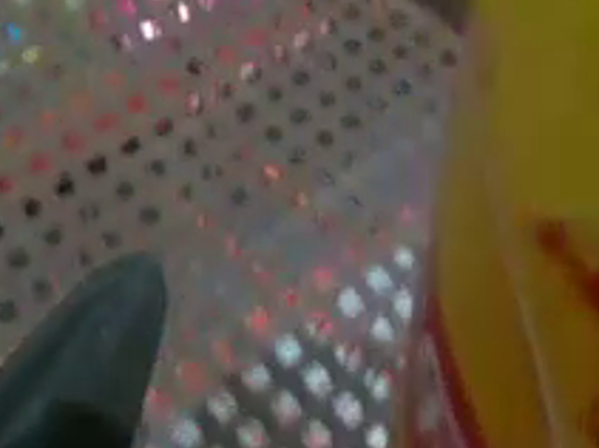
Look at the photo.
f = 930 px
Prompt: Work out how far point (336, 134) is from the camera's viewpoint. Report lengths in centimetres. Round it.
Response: 28 cm

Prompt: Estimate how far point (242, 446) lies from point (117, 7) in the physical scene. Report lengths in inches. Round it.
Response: 6 in

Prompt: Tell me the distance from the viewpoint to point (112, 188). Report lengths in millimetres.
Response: 268 mm

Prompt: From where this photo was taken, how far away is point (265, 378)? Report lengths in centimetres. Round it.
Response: 24 cm

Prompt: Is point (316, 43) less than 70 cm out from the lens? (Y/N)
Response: Y

